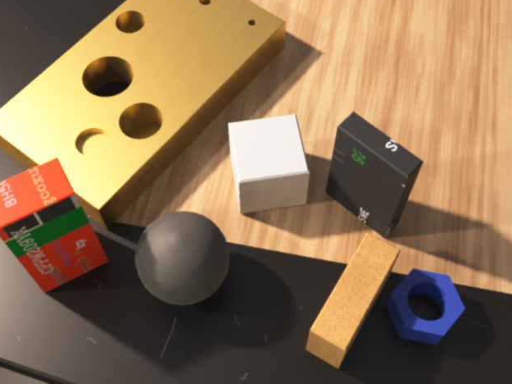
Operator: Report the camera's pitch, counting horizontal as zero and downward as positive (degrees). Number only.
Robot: 62
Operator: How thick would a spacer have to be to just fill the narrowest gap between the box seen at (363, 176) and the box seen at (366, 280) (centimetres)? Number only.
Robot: 2.1
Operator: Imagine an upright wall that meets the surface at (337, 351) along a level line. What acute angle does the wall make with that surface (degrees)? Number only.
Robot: 0
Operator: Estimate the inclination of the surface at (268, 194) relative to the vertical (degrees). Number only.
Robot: 0
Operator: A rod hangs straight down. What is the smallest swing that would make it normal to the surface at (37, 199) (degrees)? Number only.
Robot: 0
